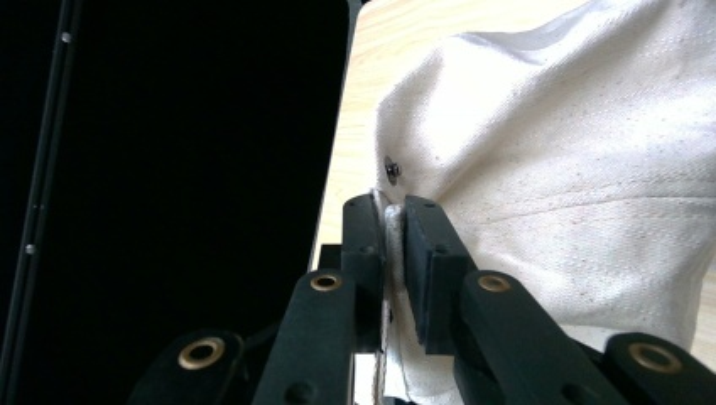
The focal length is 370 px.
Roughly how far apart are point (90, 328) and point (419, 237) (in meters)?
1.267

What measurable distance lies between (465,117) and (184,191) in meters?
1.110

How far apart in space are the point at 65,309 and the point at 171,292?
0.857 feet

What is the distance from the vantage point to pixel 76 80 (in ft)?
3.071

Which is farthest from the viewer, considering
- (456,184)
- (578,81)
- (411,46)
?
(411,46)

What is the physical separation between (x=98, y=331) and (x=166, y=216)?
1.222 feet

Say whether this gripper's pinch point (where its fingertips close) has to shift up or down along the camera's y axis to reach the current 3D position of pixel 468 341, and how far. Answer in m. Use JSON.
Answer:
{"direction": "down", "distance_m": 0.020}

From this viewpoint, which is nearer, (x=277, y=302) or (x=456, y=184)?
(x=456, y=184)

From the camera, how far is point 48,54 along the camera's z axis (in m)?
0.891

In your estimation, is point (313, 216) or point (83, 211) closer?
point (83, 211)

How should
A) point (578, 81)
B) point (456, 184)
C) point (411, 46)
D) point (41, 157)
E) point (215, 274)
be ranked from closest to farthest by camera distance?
point (578, 81), point (456, 184), point (411, 46), point (41, 157), point (215, 274)

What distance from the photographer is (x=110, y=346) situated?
1.065m

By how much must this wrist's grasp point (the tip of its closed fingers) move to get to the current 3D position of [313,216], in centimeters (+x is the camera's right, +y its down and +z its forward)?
(-17.1, 4.8, 124.6)

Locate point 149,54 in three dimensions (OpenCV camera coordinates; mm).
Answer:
(-575, -408, 1009)

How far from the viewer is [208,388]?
5.0 centimetres

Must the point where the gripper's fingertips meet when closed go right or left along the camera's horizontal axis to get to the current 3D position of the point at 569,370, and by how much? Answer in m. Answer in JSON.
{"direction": "right", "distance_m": 0.020}

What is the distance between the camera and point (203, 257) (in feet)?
3.826

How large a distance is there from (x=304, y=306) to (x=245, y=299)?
1305 mm

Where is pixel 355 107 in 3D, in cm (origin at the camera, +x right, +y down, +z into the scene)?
(-0.3, -16.7, 64.7)

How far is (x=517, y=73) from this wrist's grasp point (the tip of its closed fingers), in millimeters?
77

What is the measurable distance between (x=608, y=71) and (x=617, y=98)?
1.0 cm

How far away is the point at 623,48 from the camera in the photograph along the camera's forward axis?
0.126 m

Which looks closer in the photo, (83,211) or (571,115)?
(571,115)

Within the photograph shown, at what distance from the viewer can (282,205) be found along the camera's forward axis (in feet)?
4.217

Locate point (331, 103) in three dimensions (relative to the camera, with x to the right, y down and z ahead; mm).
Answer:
(-92, -356, 1330)

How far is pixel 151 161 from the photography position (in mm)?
1046

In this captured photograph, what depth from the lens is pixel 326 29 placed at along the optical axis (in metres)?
1.282
